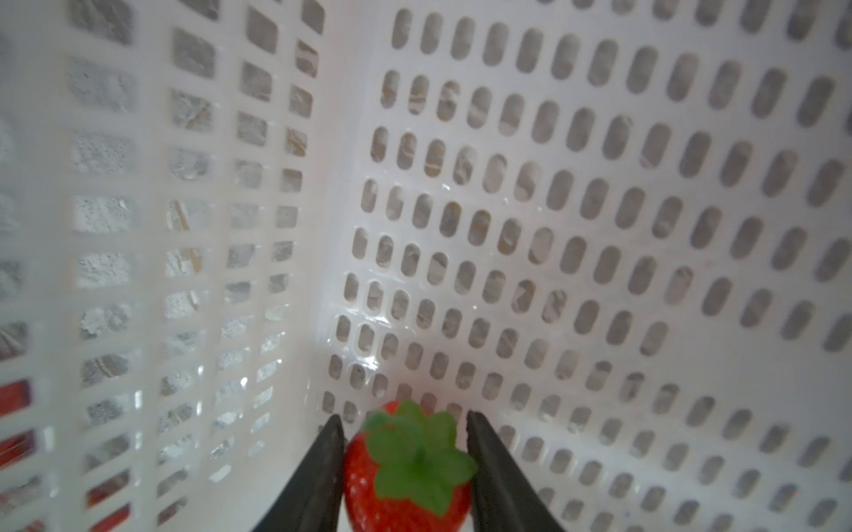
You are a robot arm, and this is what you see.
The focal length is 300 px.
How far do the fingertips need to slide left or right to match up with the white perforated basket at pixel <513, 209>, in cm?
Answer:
right: 3.2
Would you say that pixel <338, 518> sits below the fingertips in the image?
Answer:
yes
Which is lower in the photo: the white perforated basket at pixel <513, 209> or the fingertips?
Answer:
the fingertips
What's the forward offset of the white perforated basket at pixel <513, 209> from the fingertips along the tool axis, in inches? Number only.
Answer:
1.2
